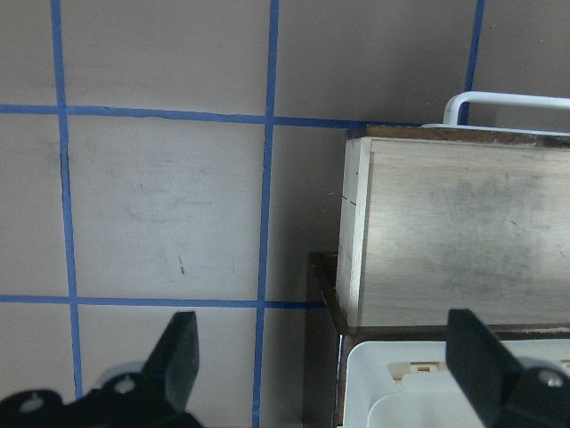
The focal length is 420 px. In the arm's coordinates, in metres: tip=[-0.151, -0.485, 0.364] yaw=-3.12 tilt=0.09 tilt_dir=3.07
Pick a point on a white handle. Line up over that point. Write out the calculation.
White handle: at (468, 97)
Spot straight below the gripper: (282, 181)
Offset right in the picture ≈ 0.154 m
Offset up in the picture ≈ 0.090 m
Picture right, in the arm's axes = (cos(yaw), sin(yaw)) = (cos(-3.12), sin(-3.12)) = (-1.000, -0.022)
Picture up, in the arm's axes = (-sin(yaw), cos(yaw)) = (0.022, -1.000)
Move = offset right * picture right + offset up * picture up = 0.154 * (-1.000, -0.022) + 0.090 * (0.022, -1.000) = (-0.152, -0.093) m
Target = tip + move = (-0.151, -0.485) + (-0.152, -0.093) = (-0.303, -0.578) m
Length of the move = sqrt((-0.152)^2 + (-0.093)^2) = 0.178 m
Lined up before the move (within 0.02 m)? 0.178 >= 0.02, so no
